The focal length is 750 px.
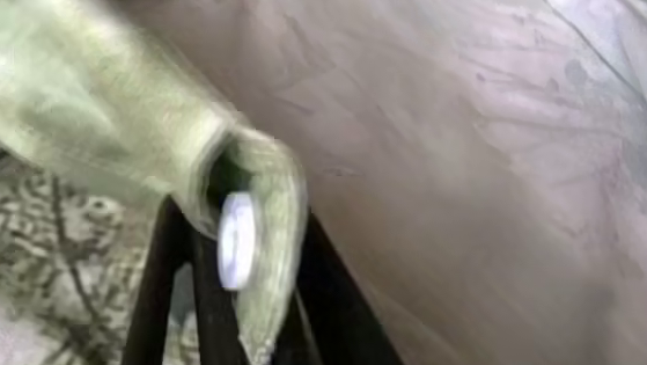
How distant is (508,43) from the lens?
23.5 centimetres

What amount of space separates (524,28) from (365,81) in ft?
0.202

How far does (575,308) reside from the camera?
184 millimetres

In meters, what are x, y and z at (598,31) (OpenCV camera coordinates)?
(0.078, -0.044, 0.247)

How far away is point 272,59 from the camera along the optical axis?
0.200m

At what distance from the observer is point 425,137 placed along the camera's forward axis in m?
0.202

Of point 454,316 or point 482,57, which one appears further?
point 482,57

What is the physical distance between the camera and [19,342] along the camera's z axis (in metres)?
0.130

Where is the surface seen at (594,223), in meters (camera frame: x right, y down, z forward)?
(0.065, 0.011, 0.203)

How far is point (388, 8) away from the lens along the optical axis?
0.229m

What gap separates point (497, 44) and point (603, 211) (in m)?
0.058

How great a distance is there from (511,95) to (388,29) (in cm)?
3.8

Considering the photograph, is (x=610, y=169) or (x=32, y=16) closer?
(x=32, y=16)

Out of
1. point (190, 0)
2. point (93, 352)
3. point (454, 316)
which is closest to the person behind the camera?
point (93, 352)

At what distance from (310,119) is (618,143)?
0.086 m

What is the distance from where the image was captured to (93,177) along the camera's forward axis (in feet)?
0.480

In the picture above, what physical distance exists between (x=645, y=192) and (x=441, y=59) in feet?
0.204

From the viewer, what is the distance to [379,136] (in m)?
0.197

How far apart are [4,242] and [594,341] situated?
0.130m

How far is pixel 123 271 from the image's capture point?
143 mm

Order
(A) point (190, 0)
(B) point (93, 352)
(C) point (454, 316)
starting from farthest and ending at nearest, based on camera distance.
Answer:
(A) point (190, 0), (C) point (454, 316), (B) point (93, 352)

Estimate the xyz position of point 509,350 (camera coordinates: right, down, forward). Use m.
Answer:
(0.038, 0.036, 0.168)
